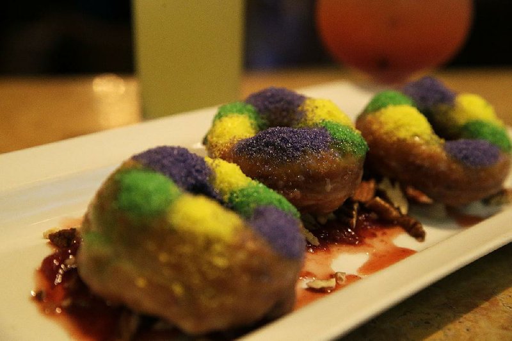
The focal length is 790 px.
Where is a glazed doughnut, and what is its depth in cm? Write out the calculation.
Pixel: (191, 243)
Edge pixels: (85, 216), (300, 268)
Size in the image = sqrt((300 - 85)^2 + (268 - 216)^2) = 221 px
True size ≈ 7.5 cm
Distance = focal length * true size / size in the image = 790 * 7.5 / 221 = 26.8 cm
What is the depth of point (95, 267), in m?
0.275
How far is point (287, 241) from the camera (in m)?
0.272
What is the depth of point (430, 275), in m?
0.291
